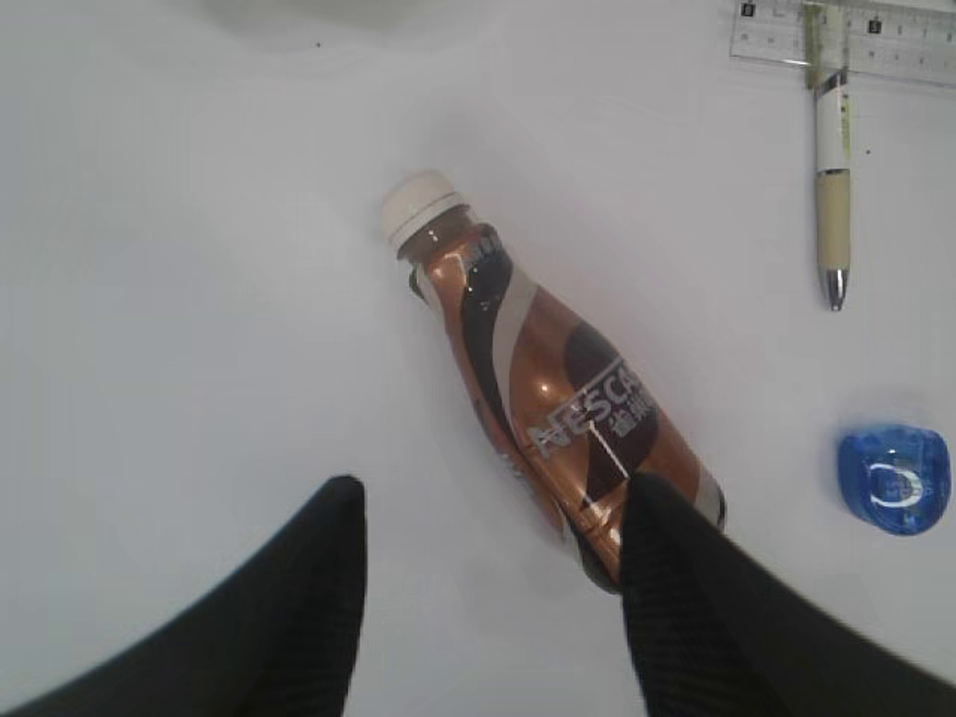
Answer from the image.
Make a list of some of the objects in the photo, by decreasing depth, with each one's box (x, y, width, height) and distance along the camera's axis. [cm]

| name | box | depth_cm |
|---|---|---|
| clear plastic ruler | [730, 0, 226, 88] | 28.9 |
| white and beige pen | [805, 3, 45, 308] | 28.9 |
| blue plastic bottle cap | [838, 426, 114, 109] | 27.9 |
| brown coffee bottle | [384, 172, 340, 418] | 24.4 |

